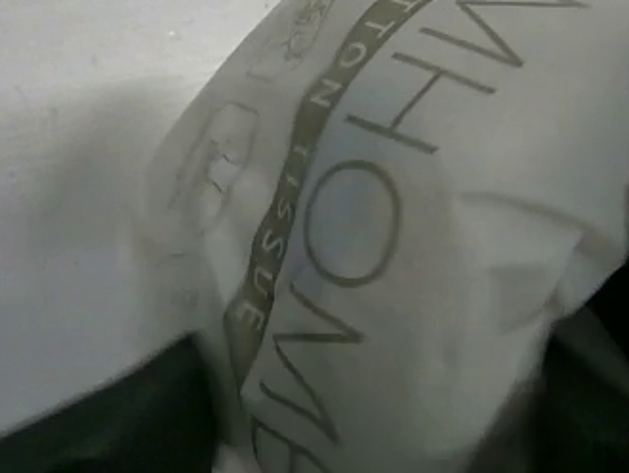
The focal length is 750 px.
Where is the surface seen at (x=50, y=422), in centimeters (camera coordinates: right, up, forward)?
(-3.3, -2.3, 9.7)

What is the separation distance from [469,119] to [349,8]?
3.9 cm

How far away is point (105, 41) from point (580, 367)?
0.817 feet

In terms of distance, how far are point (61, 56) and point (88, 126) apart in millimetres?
28

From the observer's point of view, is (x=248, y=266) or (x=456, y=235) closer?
(x=456, y=235)

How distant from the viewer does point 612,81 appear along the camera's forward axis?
0.302ft

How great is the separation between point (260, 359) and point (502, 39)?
0.192 ft

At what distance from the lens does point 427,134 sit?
9.5cm

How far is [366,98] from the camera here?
0.344ft

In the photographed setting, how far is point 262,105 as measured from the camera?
0.136m

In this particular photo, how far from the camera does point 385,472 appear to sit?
3.85 inches

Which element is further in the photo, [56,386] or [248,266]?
[56,386]

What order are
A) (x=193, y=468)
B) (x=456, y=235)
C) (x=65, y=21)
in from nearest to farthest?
(x=456, y=235), (x=193, y=468), (x=65, y=21)

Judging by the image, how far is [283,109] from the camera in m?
0.129

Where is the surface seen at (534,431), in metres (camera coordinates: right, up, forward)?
(0.031, -0.028, 0.103)

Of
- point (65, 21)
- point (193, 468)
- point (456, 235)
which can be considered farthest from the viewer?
point (65, 21)

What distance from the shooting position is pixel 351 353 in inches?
4.00

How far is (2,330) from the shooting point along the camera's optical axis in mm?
293

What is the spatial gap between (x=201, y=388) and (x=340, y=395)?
0.098ft

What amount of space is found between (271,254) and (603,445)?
0.062m

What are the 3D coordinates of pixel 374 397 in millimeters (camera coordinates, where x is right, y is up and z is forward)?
(8, -21, 98)

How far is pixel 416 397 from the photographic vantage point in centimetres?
9.3
